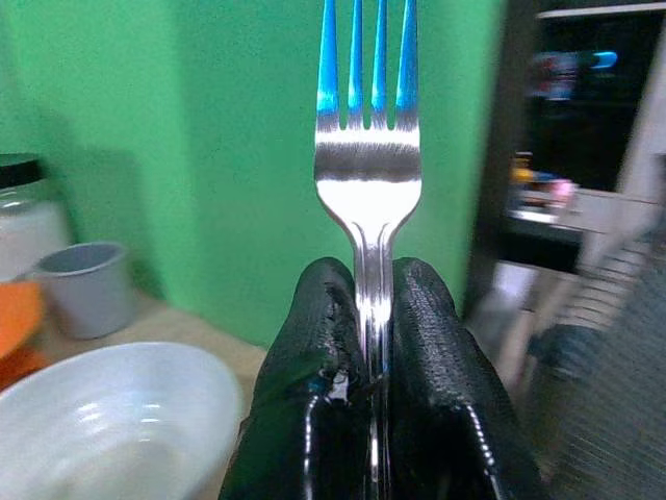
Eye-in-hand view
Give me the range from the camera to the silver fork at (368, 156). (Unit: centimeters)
Approx. 11.0 cm.
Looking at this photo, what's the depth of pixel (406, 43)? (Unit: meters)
Approx. 0.115 m.
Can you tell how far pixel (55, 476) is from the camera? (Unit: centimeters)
Approx. 26.6 cm.
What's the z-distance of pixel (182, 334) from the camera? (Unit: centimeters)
Approx. 44.9 cm.
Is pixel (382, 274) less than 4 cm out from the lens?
No.
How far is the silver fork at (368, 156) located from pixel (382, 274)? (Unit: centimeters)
Approx. 3.4 cm.
